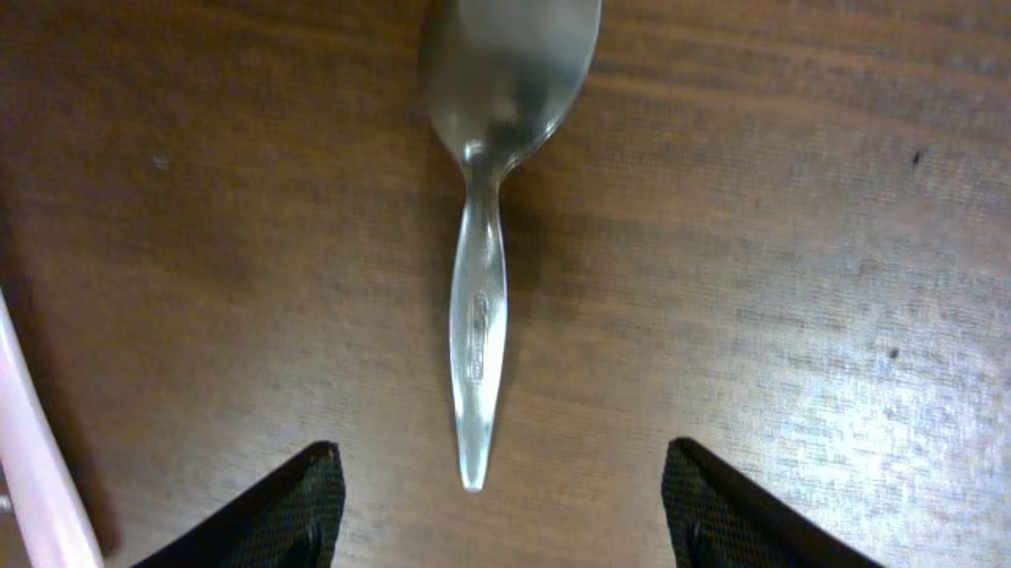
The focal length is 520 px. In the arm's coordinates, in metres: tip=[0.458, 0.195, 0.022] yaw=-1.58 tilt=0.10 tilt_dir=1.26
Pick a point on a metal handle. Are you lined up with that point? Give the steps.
Metal handle: at (479, 273)
Going straight down, the gripper lands at: (515, 380)
Error right in the image ~ -0.006 m
Error up in the image ~ 0.030 m
Image right, in the arm's axes = (cos(yaw), sin(yaw)) = (cos(-1.58), sin(-1.58)) = (-0.009, -1.000)
Image up, in the arm's axes = (-sin(yaw), cos(yaw)) = (1.000, -0.009)
Move = error right * image right + error up * image up = -0.006 * (-0.009, -1.000) + 0.030 * (1.000, -0.009) = (0.030, 0.006) m
New position = tip + move = (0.458, 0.195) + (0.030, 0.006) = (0.488, 0.201) m
Distance to move = sqrt(0.030**2 + 0.006**2) = 0.031 m
Lined up (within 0.02 m)? 0.031 >= 0.02, so no
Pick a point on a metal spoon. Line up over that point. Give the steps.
Metal spoon: at (507, 48)
Going straight down, the gripper lands at: (515, 380)
Error right in the image ~ -0.001 m
Error up in the image ~ 0.071 m
Image right, in the arm's axes = (cos(yaw), sin(yaw)) = (cos(-1.58), sin(-1.58)) = (-0.009, -1.000)
Image up, in the arm's axes = (-sin(yaw), cos(yaw)) = (1.000, -0.009)
Move = error right * image right + error up * image up = -0.001 * (-0.009, -1.000) + 0.071 * (1.000, -0.009) = (0.071, 0.000) m
New position = tip + move = (0.458, 0.195) + (0.071, 0.000) = (0.529, 0.195) m
Distance to move = sqrt(0.071**2 + 0.000**2) = 0.071 m
Lined up before moving (within 0.02 m)? 0.071 >= 0.02, so no
